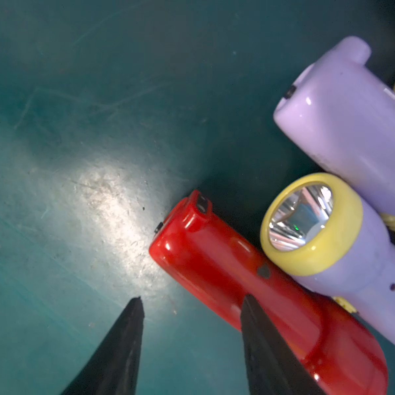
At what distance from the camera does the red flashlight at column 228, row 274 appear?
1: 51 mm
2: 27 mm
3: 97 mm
3
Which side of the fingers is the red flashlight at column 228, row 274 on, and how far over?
19 mm right
